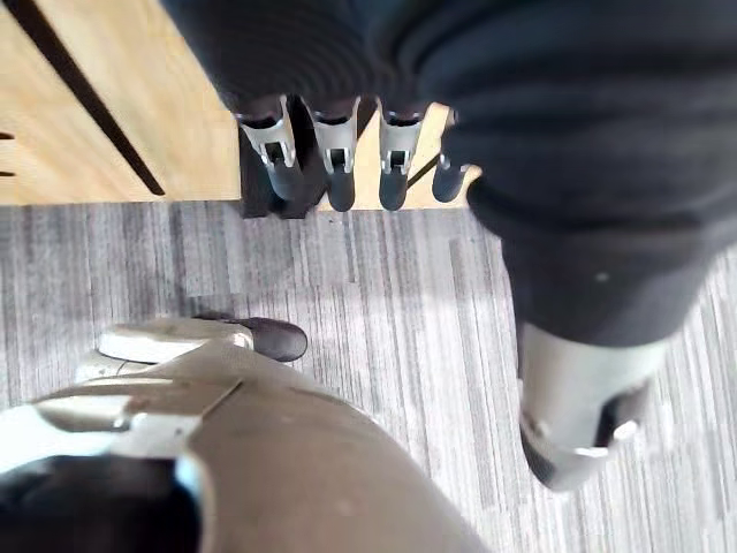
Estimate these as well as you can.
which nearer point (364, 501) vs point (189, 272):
Point (364, 501).
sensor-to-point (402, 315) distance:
656 millimeters.
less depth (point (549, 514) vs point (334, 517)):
Point (334, 517).
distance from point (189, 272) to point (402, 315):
376 millimeters.
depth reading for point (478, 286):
698 millimeters.
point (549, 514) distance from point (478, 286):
487 millimeters.
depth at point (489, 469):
677 millimeters.
